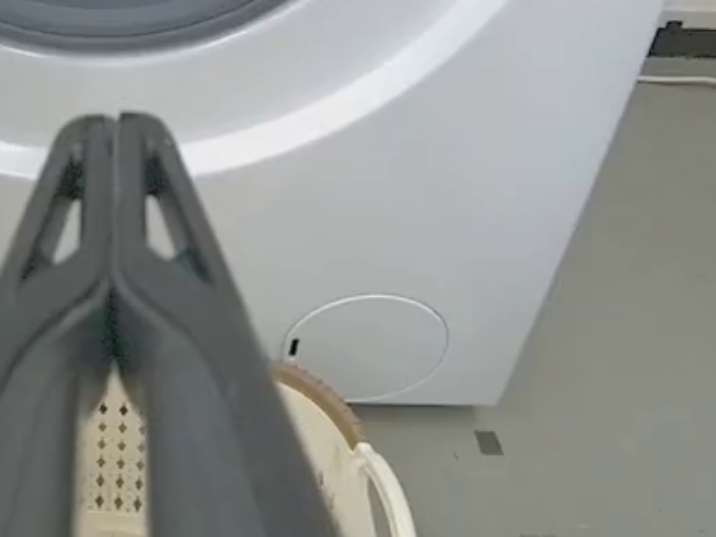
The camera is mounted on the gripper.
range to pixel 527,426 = 0.76 m.
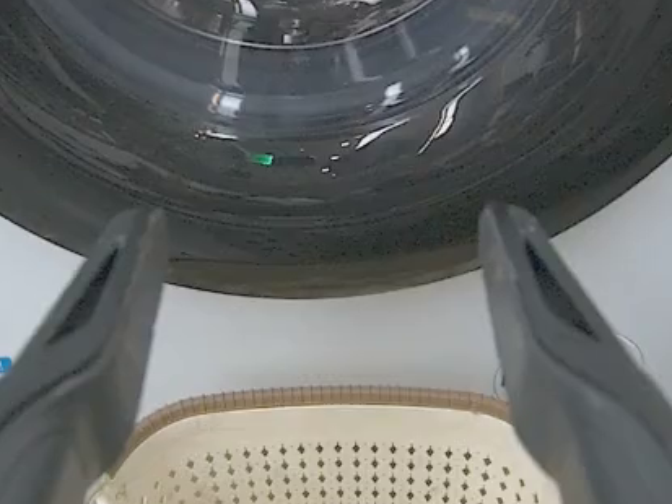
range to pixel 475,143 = 0.42 m.
